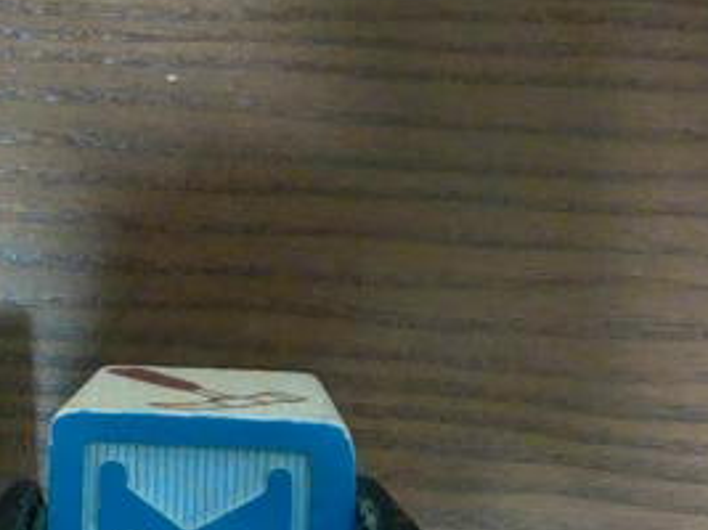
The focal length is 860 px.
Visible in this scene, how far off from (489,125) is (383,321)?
0.03 meters

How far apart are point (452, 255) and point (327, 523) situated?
0.05 metres

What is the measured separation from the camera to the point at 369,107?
11.7cm

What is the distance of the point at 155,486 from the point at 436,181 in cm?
5.7

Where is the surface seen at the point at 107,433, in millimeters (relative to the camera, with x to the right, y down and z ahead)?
(-24, 17, 82)

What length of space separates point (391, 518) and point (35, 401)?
51 mm

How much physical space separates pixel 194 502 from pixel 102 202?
0.05 m

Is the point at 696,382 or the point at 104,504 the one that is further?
the point at 696,382

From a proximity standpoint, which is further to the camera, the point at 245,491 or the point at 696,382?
the point at 696,382

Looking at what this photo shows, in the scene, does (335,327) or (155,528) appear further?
(335,327)

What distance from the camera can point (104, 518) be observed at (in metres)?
0.08

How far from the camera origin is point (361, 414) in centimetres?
11.8

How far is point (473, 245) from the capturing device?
0.12 meters

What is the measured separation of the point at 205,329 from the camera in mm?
114

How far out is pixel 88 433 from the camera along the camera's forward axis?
82mm

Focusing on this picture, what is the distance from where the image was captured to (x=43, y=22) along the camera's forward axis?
0.11 metres

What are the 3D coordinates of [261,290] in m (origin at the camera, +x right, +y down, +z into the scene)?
(-0.013, 0.003, 0.115)

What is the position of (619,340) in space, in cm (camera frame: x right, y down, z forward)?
(3.4, 1.0, 12.4)

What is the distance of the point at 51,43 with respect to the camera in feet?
0.36

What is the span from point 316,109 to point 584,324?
46 mm

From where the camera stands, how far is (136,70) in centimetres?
11.1
